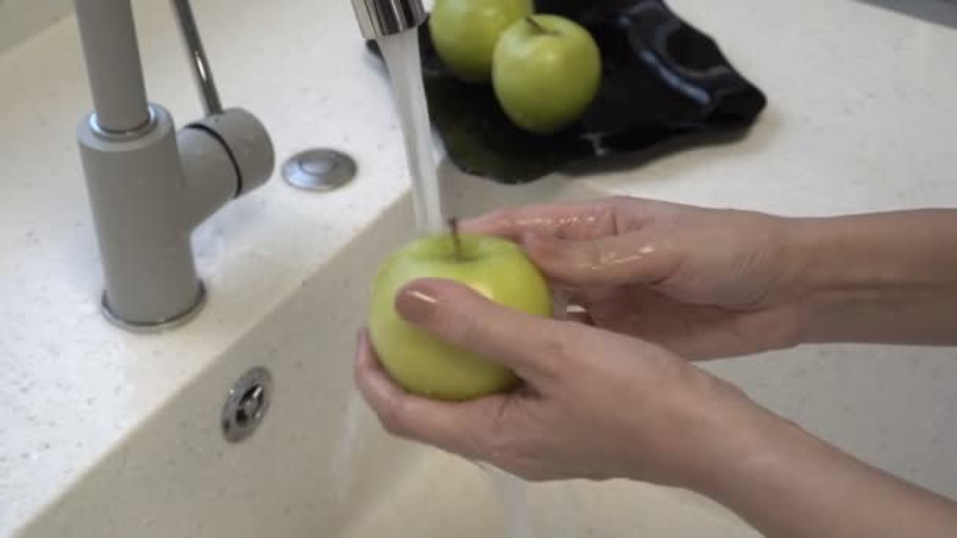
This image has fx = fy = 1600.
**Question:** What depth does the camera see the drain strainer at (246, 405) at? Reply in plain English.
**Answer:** It's 71.9 cm away.

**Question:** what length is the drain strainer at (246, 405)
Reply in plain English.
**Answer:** I'd say 3.6 cm.

